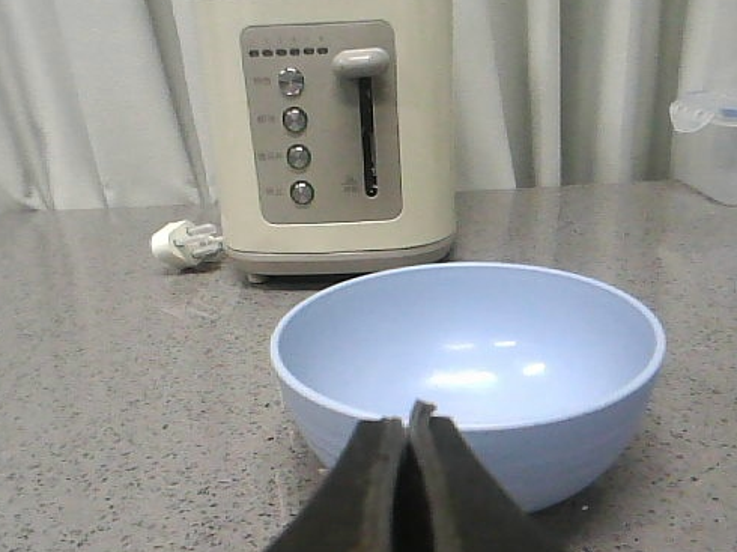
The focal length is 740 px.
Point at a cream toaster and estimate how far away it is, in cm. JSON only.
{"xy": [324, 127], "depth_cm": 41.4}
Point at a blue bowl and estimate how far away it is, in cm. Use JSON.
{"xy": [468, 376], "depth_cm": 31.3}
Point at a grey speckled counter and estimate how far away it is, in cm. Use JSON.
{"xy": [56, 448], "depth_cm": 30.4}
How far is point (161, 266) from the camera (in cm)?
51.8
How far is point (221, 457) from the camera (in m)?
0.290
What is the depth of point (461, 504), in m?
0.084
